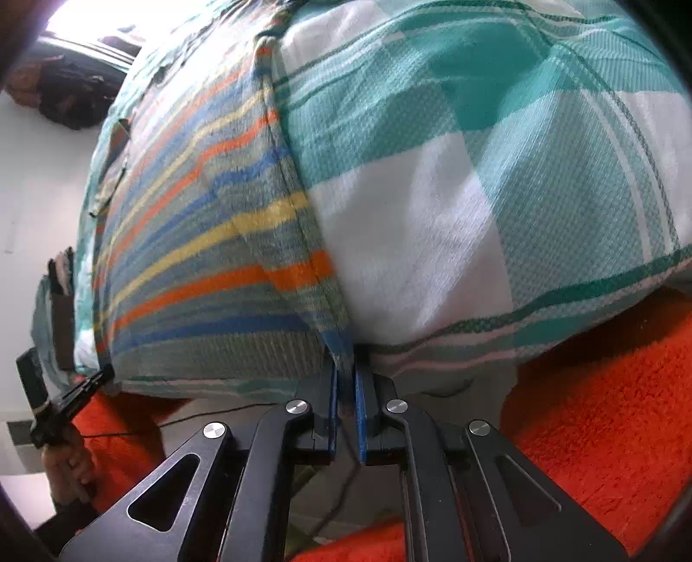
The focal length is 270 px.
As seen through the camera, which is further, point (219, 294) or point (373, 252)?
point (219, 294)

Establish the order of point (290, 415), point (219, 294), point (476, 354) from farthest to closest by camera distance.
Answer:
point (219, 294) → point (476, 354) → point (290, 415)

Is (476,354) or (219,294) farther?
(219,294)

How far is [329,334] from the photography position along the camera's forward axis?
4.13 inches

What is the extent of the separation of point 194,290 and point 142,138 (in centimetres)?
27.9

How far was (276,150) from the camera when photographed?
4.63 inches

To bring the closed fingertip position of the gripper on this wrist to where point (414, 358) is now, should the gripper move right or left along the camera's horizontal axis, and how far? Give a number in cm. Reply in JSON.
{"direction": "right", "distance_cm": 3.0}

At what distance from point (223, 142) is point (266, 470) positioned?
0.169 m

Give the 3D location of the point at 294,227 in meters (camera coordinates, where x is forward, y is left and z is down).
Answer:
(0.110, 0.021, -0.025)

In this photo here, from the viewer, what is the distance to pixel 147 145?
0.217 meters

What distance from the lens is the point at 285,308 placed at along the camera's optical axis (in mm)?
121

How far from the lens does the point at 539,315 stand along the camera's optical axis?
7.9 cm

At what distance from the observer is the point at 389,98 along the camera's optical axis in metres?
0.094

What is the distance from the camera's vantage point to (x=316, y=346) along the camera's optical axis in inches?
4.73

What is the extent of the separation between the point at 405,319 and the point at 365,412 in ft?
0.126

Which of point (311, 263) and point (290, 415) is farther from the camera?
point (311, 263)

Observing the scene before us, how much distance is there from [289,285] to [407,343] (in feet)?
0.181

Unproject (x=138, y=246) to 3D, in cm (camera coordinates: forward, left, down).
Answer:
(19.0, 18.8, -3.7)

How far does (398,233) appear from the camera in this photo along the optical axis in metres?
0.097

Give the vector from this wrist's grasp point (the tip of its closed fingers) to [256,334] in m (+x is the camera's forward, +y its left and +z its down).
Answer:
(0.002, 0.046, -0.011)

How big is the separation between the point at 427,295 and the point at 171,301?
6.43 inches

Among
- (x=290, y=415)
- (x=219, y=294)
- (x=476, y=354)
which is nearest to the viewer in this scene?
(x=290, y=415)

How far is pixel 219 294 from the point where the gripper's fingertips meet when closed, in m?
0.077

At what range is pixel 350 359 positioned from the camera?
0.104 metres

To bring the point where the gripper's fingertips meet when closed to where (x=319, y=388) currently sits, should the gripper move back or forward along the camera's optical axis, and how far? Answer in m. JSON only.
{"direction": "back", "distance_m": 0.039}

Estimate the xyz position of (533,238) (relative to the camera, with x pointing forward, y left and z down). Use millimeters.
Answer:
(75, -66, -16)

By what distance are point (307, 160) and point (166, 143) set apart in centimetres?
18.7
